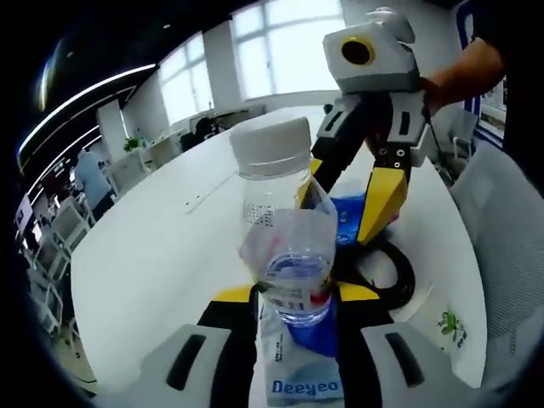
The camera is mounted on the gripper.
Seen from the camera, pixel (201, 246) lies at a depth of 282 mm.
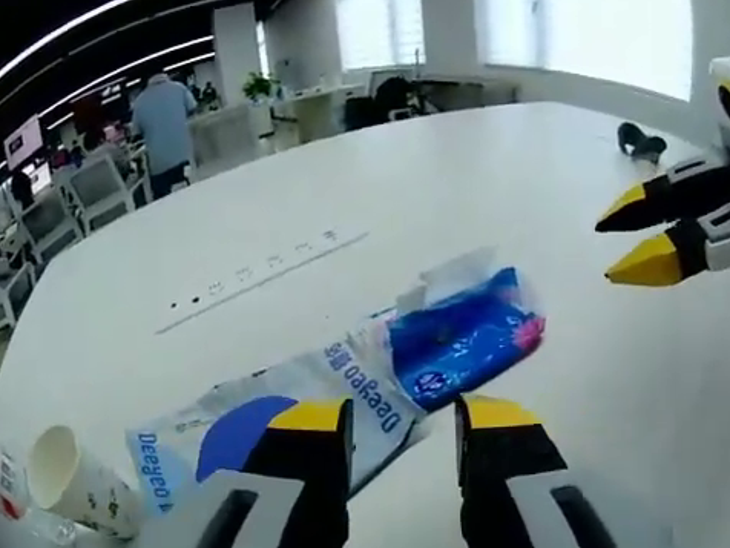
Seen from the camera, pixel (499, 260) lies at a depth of 345 mm.
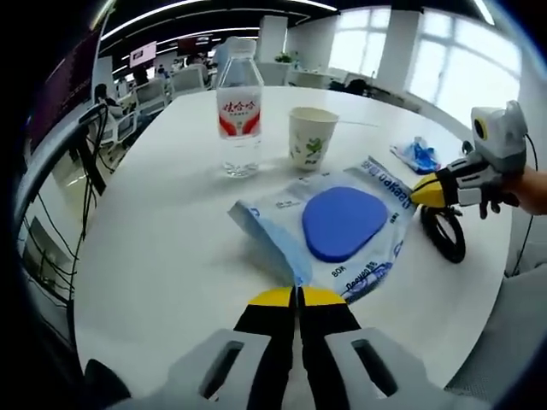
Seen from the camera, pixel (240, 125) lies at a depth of 181 mm.
